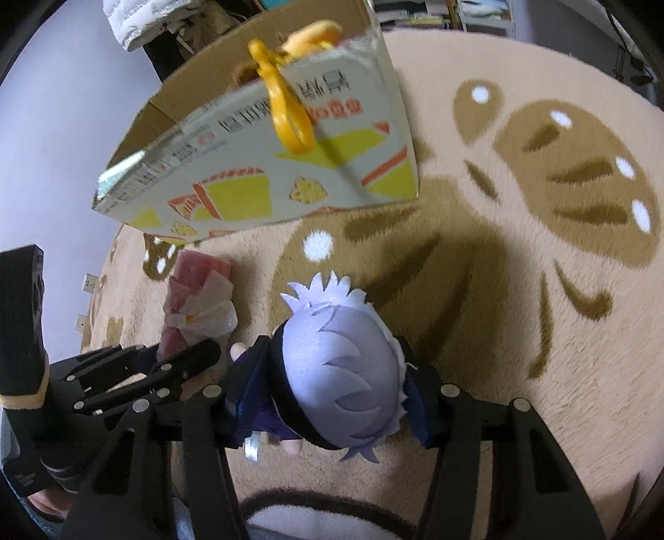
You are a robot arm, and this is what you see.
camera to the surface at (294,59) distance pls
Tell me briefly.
Roughly 6.3 centimeters from the viewpoint.

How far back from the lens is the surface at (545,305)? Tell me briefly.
Roughly 10.0 centimeters.

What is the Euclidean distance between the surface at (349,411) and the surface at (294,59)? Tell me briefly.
Straight line: 12.3 centimeters.

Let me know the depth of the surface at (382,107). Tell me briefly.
Estimated at 8.2 centimeters.

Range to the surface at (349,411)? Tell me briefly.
The depth is 8.0 centimeters.

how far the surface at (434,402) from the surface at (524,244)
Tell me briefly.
Best guess: 10.5 centimeters.

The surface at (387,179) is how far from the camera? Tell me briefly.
Looks like 13.0 centimeters.

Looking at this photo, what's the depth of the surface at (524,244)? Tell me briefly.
Close to 11.3 centimeters.

